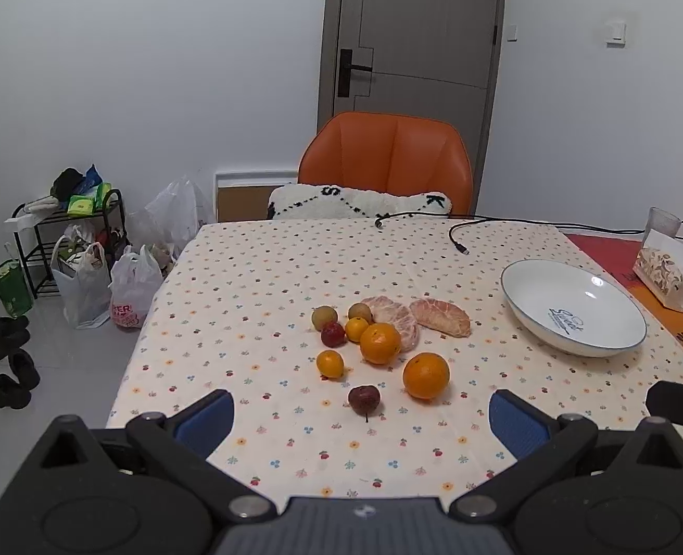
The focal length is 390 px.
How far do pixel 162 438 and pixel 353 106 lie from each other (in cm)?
182.7

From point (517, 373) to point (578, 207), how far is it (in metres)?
1.173

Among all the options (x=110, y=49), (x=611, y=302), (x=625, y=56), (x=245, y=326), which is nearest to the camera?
(x=245, y=326)

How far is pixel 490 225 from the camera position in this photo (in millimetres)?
723

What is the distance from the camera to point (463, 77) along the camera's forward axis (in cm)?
168.2

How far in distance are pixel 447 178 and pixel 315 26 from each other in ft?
3.610

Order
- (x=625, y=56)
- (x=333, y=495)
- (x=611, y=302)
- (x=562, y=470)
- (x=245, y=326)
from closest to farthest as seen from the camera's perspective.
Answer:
(x=562, y=470) < (x=333, y=495) < (x=245, y=326) < (x=611, y=302) < (x=625, y=56)

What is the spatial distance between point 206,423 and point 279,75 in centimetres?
178.7

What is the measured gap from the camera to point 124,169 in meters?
1.660

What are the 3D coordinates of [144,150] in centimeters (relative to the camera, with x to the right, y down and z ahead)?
(-95.8, -62.5, 164.0)

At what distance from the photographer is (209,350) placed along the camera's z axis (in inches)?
14.52

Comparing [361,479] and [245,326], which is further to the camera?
[245,326]

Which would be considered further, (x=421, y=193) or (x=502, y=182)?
(x=502, y=182)

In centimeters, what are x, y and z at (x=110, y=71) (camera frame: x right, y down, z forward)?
(-110.7, -99.4, 141.4)

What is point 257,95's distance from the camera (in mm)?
1620

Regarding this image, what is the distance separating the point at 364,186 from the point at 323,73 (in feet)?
2.858

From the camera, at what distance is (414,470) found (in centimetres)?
25.9

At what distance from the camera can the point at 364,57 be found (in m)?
1.586

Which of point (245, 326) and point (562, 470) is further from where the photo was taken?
point (245, 326)

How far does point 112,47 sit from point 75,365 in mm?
1453

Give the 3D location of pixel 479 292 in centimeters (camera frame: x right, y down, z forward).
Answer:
(18.1, 1.8, 49.0)

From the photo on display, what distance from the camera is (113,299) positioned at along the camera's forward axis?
1412mm

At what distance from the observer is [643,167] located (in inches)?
34.98
